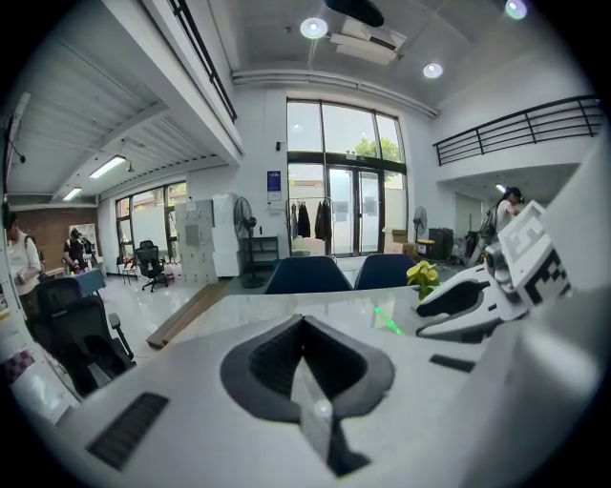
In camera coordinates, the point at column 327, row 235 has a depth of 3.19 meters.
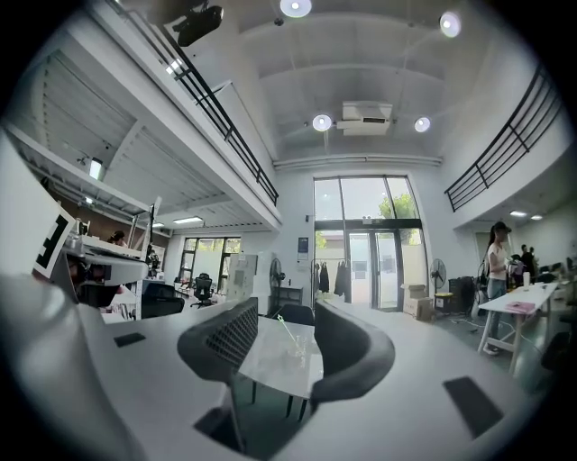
In camera coordinates, the point at column 178, row 215 has a depth of 3.71 meters.
